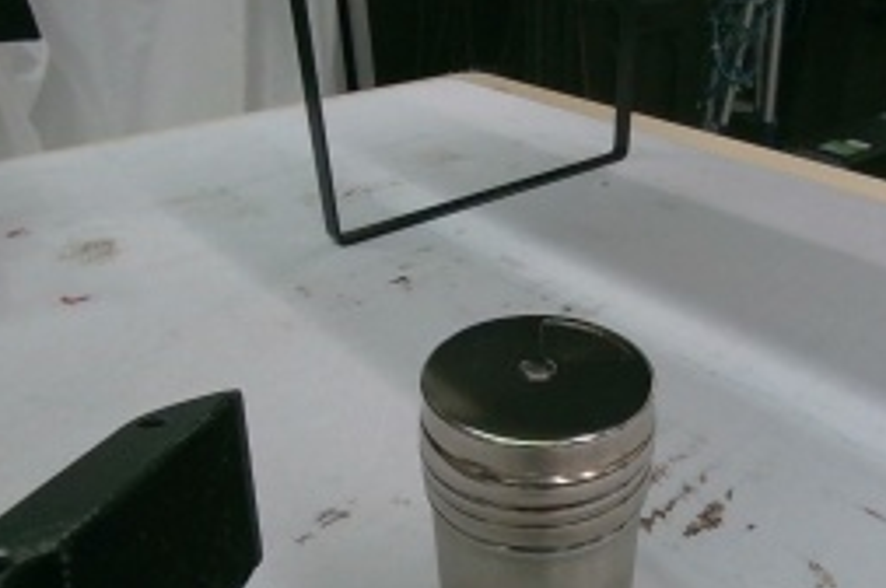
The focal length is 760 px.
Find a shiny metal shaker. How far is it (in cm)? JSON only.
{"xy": [534, 386], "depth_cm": 12.6}
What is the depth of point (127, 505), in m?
0.07
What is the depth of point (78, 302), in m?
0.32
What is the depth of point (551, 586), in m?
0.13
